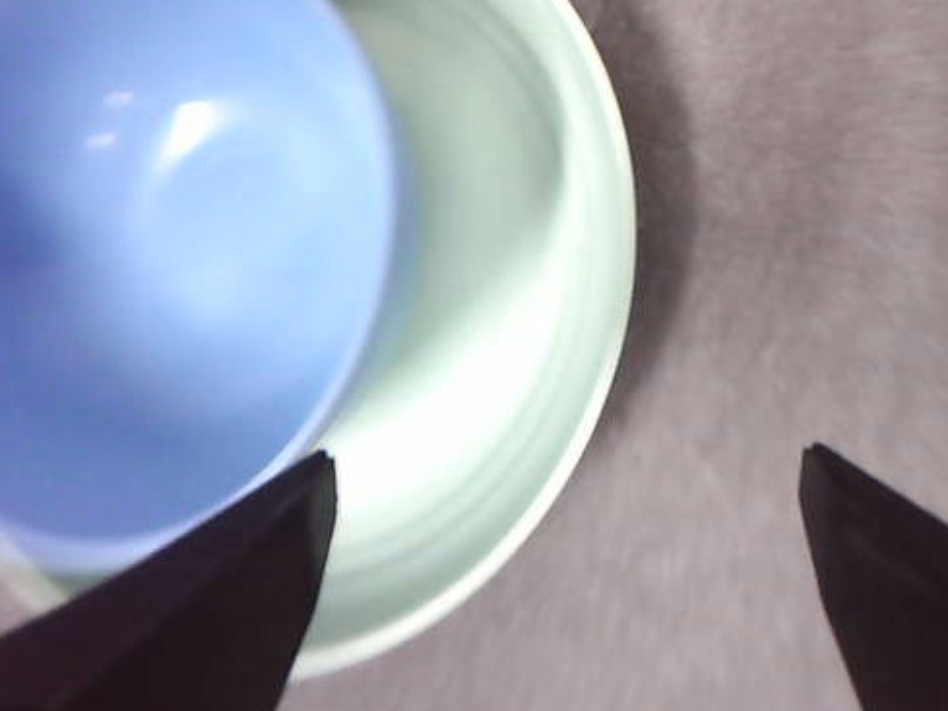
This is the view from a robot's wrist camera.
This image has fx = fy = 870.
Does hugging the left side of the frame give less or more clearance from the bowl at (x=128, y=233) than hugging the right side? less
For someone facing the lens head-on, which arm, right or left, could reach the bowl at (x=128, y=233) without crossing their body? right
